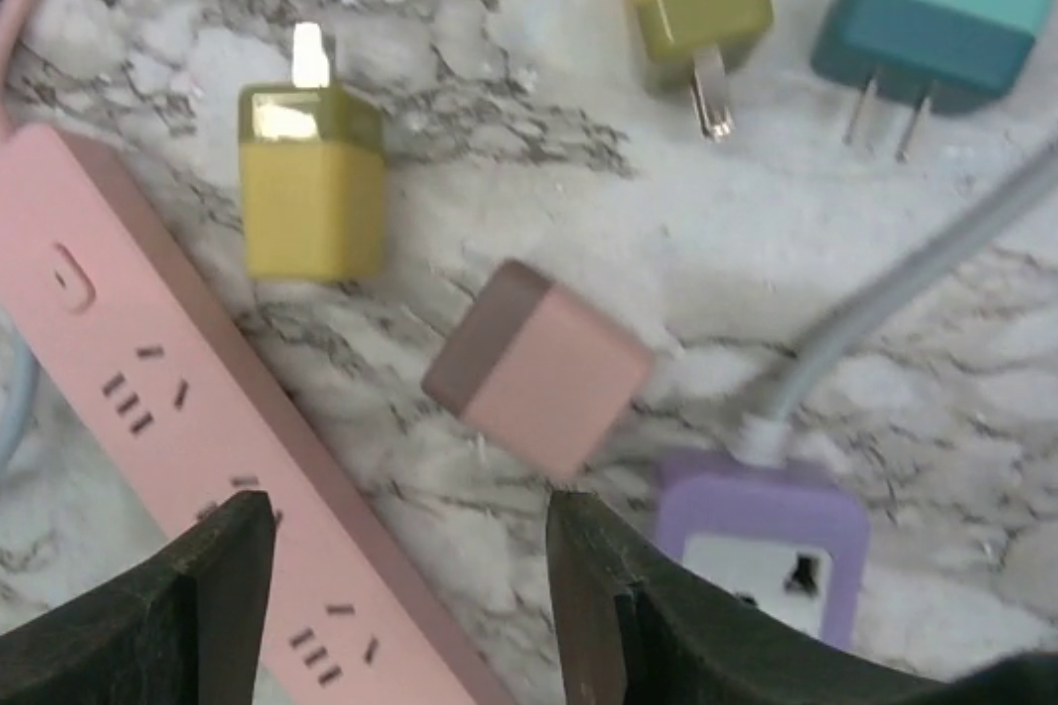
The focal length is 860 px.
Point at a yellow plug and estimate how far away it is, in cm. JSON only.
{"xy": [312, 159], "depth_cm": 19.6}
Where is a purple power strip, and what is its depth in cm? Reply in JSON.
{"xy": [751, 505], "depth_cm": 20.2}
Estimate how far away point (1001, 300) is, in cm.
21.4
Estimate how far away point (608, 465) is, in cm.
23.7
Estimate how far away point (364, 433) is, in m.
0.248
